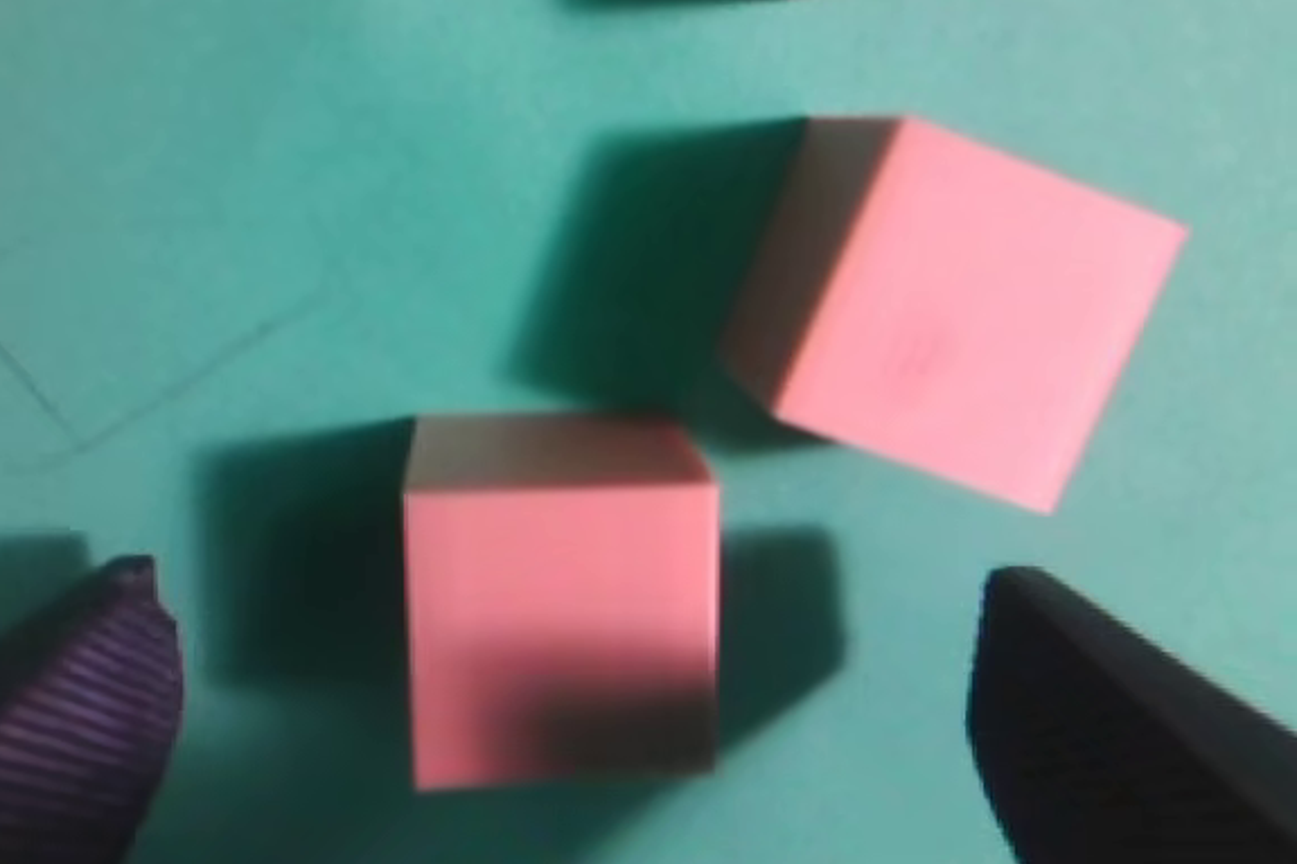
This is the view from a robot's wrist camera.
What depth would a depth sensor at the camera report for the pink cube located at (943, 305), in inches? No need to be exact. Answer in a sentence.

Seen from the camera, the pink cube located at (943, 305) lies at a depth of 4 inches.

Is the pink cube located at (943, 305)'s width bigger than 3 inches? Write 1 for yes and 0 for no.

0

